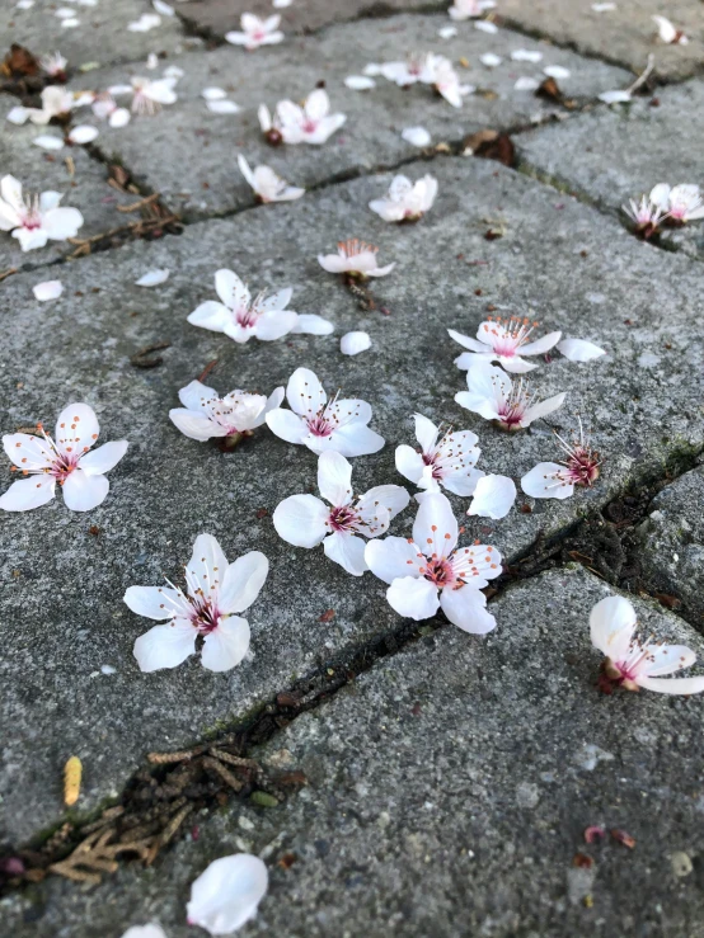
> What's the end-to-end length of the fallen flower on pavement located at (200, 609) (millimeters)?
26 millimeters.
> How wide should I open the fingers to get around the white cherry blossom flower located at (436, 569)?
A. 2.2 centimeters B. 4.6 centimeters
A
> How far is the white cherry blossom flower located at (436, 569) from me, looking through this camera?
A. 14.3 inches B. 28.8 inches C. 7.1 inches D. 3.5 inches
C
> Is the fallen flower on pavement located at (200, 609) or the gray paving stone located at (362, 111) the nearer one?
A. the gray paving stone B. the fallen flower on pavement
B
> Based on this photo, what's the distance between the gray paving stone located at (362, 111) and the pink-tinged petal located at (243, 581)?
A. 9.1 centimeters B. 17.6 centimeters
B
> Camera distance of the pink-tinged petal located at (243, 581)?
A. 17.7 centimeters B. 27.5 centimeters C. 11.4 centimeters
A
